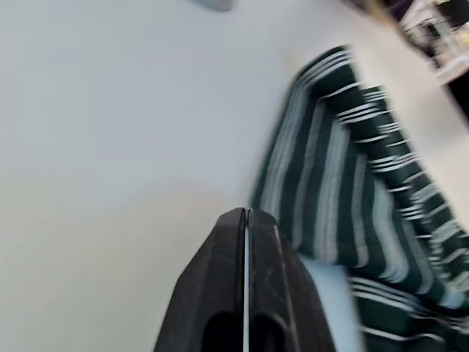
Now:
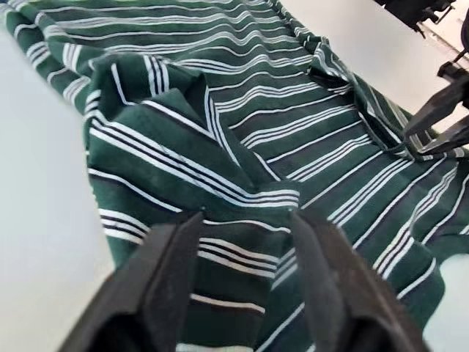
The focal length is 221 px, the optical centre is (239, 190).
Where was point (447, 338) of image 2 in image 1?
out of view
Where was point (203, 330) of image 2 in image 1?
out of view
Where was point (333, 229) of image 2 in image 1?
on the gripper
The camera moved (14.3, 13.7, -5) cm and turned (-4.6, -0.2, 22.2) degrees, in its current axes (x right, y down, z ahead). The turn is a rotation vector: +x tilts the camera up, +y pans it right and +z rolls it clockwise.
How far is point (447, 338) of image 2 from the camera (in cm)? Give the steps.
In image 1: out of view, so can't triangulate
Depth by eye ~ 15.5 cm
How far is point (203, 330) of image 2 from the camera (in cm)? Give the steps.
In image 1: out of view, so can't triangulate
Depth by eye ~ 10.5 cm
